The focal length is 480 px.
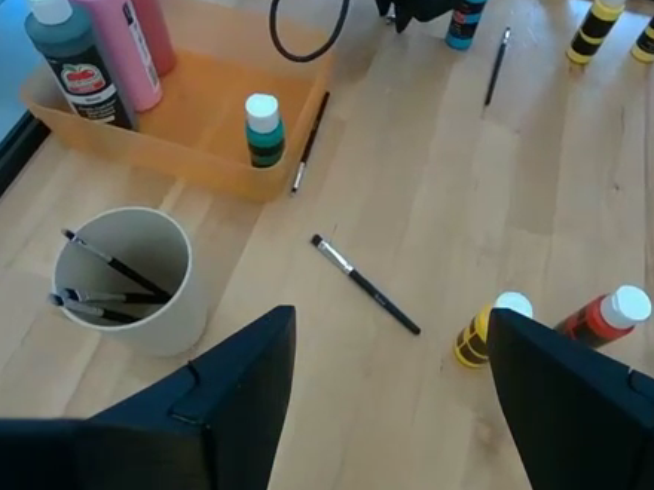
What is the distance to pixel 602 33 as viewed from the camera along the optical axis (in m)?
0.55

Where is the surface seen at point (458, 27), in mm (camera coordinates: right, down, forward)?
(156, -259, 563)

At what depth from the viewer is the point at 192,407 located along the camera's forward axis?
6.2 centimetres

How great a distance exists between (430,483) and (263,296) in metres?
0.20

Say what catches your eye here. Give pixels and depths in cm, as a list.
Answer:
- loose paintbrush (367,285): 43.5 cm
- grey cup (122,284): 35.9 cm
- orange tray (186,126): 51.7 cm

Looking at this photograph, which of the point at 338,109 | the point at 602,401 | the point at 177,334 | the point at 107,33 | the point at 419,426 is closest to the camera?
the point at 602,401

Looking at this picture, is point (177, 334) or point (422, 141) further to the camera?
point (422, 141)

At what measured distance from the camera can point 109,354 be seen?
1.328 ft

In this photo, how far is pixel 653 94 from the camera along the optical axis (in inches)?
22.40

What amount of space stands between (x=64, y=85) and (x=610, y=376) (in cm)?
46.5

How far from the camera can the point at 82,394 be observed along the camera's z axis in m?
0.39

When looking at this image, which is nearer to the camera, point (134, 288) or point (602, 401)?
point (602, 401)

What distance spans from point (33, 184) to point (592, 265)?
0.55m

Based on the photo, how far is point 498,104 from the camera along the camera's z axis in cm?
54.9

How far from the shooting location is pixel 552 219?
1.578 feet

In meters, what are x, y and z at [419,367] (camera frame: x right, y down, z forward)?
(0.079, 0.105, 0.408)

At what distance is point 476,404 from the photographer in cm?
39.5

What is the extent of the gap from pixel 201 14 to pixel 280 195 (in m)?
0.22
